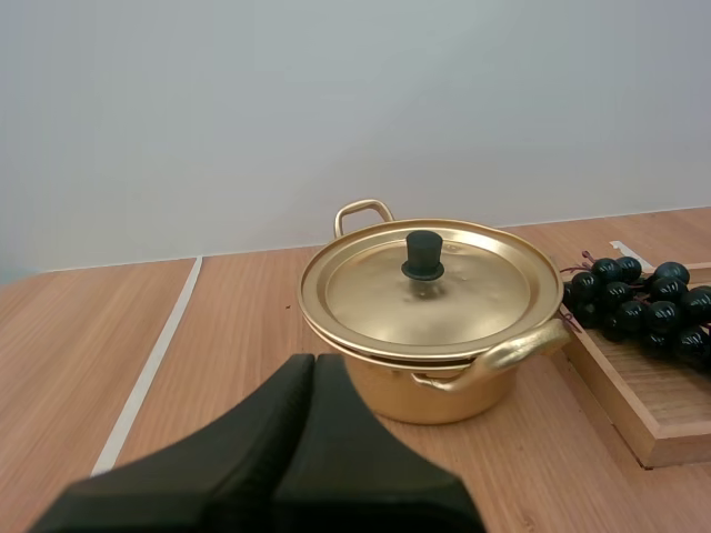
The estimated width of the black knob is 21 millimetres.
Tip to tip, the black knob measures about 32 millimetres.
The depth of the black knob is 277 millimetres.
